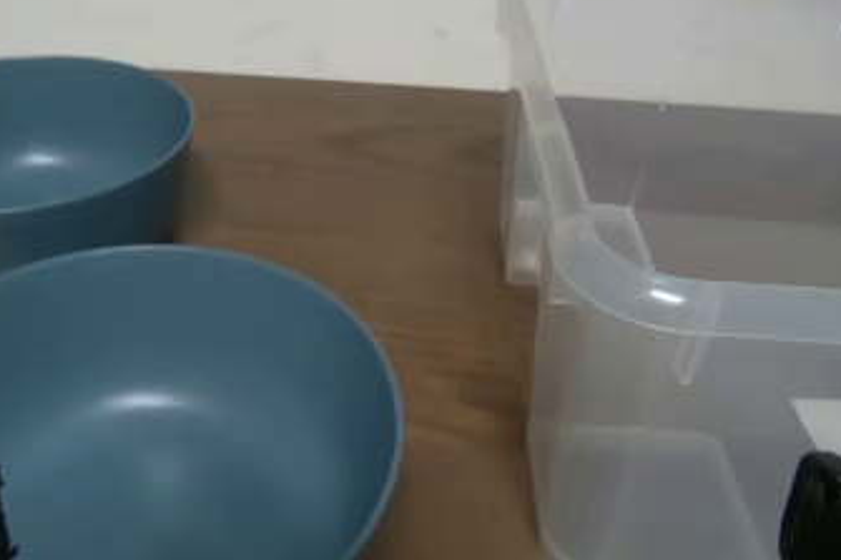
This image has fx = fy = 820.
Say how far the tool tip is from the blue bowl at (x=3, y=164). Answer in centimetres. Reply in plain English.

Distance from the claw tips to the blue bowl at (x=3, y=164) is estimated at 42.9 cm.

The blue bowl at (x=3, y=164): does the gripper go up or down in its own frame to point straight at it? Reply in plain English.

In the end effector's frame, pointing straight at the blue bowl at (x=3, y=164) requires the gripper to move down.

